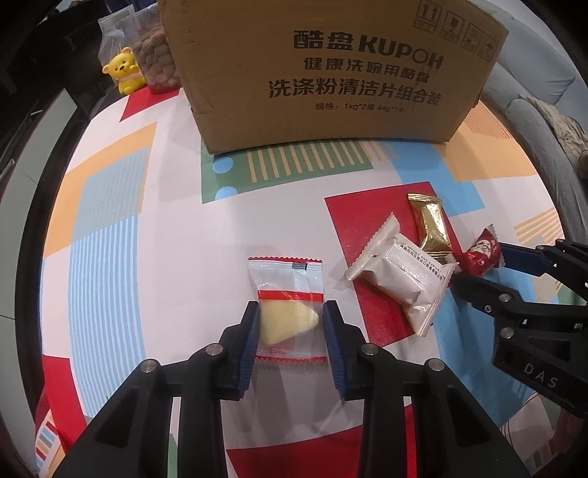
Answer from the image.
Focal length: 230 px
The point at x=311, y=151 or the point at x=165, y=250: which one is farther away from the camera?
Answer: The point at x=311, y=151.
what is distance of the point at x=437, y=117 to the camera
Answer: 139 mm.
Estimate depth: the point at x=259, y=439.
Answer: 101 mm.
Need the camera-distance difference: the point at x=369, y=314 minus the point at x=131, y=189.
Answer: -35 mm.
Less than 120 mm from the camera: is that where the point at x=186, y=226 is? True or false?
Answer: False.
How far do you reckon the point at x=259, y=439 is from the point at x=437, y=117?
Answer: 273 mm.
